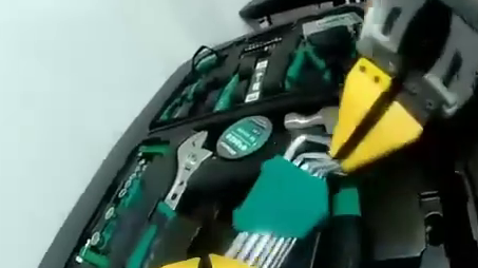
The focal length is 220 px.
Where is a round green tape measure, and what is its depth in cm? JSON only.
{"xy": [243, 135], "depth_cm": 19.9}
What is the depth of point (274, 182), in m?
0.129
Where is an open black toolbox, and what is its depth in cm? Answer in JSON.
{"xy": [109, 190], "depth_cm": 28.0}
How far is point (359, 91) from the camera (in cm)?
9.0
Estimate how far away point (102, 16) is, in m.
0.486
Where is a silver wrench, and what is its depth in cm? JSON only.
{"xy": [189, 165], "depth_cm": 21.6}
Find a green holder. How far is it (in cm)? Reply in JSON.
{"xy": [283, 202], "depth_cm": 12.0}
